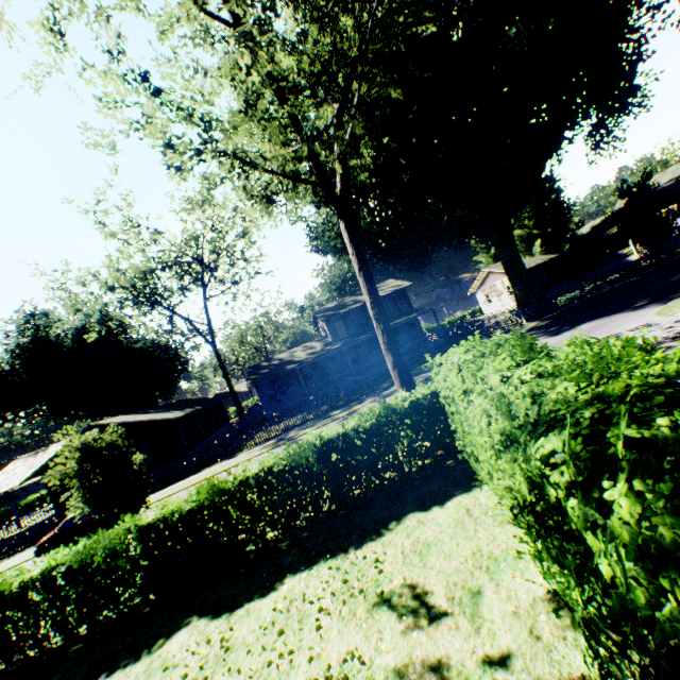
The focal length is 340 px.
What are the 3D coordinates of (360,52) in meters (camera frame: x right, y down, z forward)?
(0.94, -13.10, 15.50)

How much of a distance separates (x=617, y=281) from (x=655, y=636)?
3706 centimetres

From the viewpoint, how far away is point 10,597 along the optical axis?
8.16m

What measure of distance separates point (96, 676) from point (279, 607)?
4.20 m

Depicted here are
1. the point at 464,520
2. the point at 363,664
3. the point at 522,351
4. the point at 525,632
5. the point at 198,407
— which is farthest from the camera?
the point at 198,407

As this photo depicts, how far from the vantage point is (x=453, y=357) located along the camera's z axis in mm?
8602

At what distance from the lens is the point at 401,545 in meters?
6.95

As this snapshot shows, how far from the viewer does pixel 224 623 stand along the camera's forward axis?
6.89 m

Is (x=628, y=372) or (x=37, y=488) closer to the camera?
(x=628, y=372)

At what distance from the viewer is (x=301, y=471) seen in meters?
9.06

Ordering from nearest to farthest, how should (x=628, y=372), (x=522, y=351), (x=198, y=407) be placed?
(x=628, y=372) < (x=522, y=351) < (x=198, y=407)

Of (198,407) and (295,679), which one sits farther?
(198,407)

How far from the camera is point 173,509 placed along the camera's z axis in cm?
856

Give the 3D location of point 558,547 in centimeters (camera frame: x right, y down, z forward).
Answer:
(212, 202, 330)

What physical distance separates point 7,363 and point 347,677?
5899 cm

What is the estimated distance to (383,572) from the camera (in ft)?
21.0

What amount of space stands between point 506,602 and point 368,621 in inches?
85.0

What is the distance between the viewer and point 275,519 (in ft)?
28.7

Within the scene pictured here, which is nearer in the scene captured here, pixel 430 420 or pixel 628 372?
pixel 628 372

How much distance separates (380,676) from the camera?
14.7ft

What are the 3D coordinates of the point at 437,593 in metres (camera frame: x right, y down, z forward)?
(1.54, 4.03, 5.40)

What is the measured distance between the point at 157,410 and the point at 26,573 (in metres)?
27.8

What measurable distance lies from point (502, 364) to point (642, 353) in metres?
2.74
